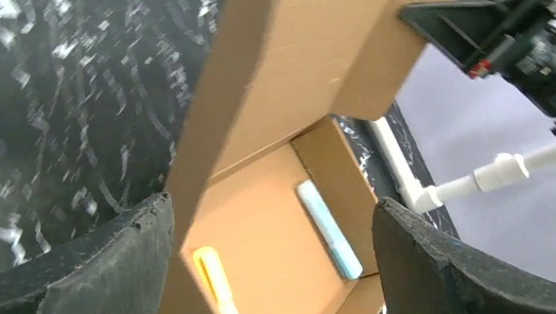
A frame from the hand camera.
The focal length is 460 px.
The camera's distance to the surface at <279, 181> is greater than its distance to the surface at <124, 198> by 145 millimetres.
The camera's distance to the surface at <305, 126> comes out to 477 millimetres.
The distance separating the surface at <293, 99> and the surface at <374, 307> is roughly 221 millimetres.
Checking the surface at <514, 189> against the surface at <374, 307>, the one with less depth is the surface at <374, 307>.
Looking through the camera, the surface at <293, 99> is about 380 millimetres away.
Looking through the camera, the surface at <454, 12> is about 420 millimetres away.
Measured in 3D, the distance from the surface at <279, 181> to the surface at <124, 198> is 187 millimetres.
